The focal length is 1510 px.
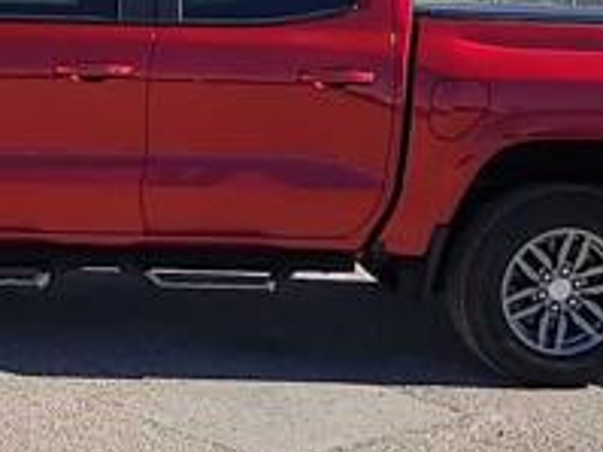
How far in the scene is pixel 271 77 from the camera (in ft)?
18.3

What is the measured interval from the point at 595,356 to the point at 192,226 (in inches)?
65.2

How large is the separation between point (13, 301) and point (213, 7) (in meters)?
1.84

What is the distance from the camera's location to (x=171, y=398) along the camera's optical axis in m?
5.51

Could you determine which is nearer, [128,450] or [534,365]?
[128,450]

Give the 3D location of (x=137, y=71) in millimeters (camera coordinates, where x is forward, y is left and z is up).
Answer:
(5518, 604, 570)

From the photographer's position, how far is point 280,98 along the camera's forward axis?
561 centimetres

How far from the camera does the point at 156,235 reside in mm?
5742

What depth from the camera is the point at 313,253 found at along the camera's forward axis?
5854 millimetres

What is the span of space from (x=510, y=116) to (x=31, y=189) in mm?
1808

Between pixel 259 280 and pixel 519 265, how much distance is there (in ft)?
3.34

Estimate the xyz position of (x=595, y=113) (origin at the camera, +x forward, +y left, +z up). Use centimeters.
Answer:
(576, -109, 42)

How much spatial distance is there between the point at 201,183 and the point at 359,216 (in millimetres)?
621

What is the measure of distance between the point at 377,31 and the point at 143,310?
181 cm

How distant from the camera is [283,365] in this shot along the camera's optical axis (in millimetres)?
6059

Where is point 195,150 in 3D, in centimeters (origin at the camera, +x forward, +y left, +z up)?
(562, 40, 28)

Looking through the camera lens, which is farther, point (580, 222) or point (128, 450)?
point (580, 222)

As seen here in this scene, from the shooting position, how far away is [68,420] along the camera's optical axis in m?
5.17

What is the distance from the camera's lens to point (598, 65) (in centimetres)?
577

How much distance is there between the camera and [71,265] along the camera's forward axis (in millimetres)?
5752

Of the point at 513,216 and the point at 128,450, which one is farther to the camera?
the point at 513,216
